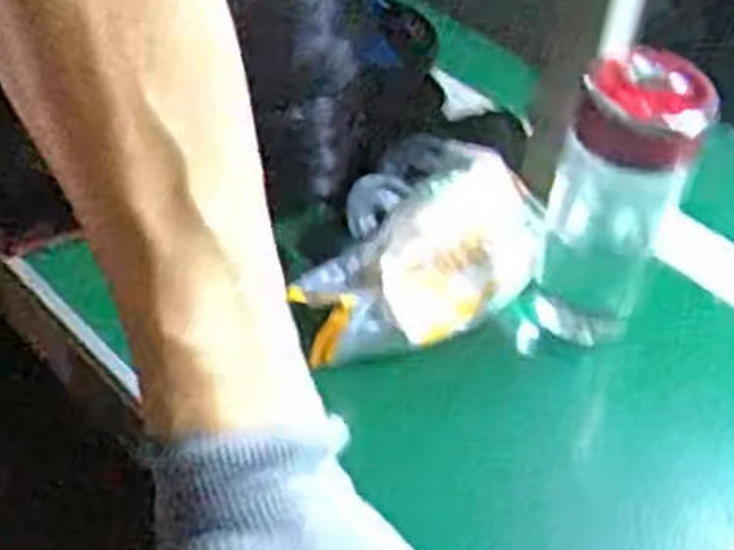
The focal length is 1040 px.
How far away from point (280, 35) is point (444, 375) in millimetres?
231

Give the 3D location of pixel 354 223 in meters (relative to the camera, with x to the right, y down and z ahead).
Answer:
(-0.009, -0.034, 0.687)

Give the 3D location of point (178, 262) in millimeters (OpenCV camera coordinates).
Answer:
(-51, -3, 277)

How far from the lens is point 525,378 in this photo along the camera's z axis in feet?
2.121

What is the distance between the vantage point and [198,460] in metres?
0.291

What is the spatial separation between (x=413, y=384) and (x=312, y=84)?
0.198 metres

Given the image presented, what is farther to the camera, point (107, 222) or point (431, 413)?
point (431, 413)

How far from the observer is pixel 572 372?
0.645 metres

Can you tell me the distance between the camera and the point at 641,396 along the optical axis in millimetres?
630

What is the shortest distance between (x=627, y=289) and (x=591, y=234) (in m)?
0.042

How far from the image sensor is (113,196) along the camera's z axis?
27.0cm

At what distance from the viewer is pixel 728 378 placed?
0.641 meters

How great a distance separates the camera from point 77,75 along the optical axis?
0.258 meters

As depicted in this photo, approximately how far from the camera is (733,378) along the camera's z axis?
25.27 inches

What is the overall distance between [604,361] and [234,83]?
418 millimetres

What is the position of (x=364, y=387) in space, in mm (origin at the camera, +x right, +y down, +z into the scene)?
(-2, 71, 659)

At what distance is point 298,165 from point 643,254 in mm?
231

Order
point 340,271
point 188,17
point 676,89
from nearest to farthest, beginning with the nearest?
point 188,17, point 676,89, point 340,271

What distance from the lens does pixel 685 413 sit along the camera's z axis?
62.5cm

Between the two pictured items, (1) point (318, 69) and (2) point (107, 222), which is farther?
(1) point (318, 69)

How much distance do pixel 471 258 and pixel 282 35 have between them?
0.596 feet

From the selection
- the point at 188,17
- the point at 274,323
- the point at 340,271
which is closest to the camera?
the point at 188,17

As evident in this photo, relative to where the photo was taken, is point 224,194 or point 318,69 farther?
point 318,69
